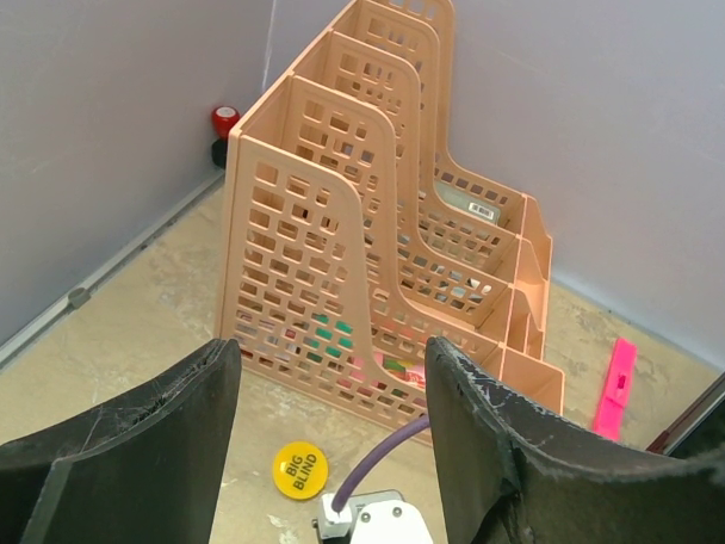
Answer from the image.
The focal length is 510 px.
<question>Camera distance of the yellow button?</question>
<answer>0.456 meters.</answer>
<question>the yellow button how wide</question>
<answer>0.047 meters.</answer>
